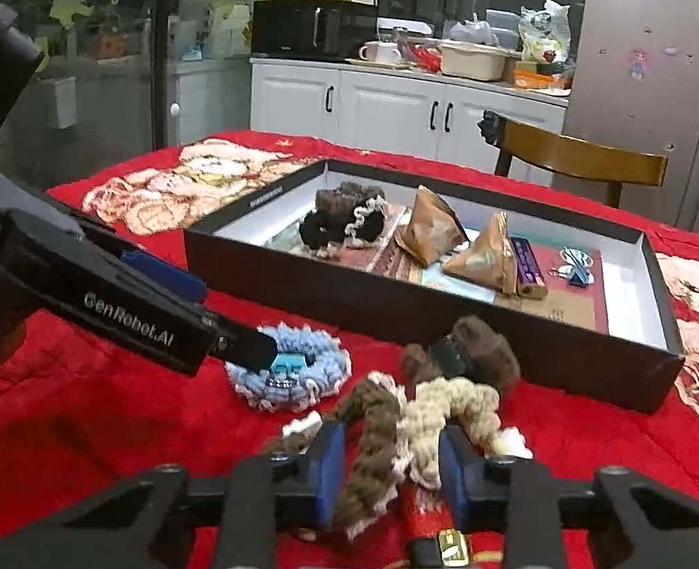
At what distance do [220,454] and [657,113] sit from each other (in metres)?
1.41

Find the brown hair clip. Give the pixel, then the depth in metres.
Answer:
(465, 357), 0.233 metres

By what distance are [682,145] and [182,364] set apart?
4.715ft

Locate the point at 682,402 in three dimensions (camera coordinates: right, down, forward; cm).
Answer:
(19.9, 6.9, 24.9)

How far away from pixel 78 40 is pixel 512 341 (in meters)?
1.79

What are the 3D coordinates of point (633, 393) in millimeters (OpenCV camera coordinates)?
(155, 59, 241)

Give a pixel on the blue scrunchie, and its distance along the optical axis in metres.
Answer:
(296, 370), 0.248 metres

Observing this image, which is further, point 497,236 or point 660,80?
point 660,80

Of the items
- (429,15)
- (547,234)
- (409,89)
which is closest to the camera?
(547,234)

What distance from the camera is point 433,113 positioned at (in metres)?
1.81

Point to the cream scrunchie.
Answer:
(438,418)

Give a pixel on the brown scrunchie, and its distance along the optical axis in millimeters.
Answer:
[373, 458], 177 millimeters

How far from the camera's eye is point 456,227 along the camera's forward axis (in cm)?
38.7

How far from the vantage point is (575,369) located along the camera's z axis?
0.25m

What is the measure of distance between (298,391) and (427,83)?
1761 mm

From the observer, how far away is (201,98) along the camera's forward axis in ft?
6.67

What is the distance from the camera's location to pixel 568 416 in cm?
24.1

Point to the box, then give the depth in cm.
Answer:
(431, 323), 27.8 cm

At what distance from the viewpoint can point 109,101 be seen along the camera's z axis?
165.7 centimetres

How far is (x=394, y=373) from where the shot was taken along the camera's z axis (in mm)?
270

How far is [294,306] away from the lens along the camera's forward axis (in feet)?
1.03

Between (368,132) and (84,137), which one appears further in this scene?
(368,132)
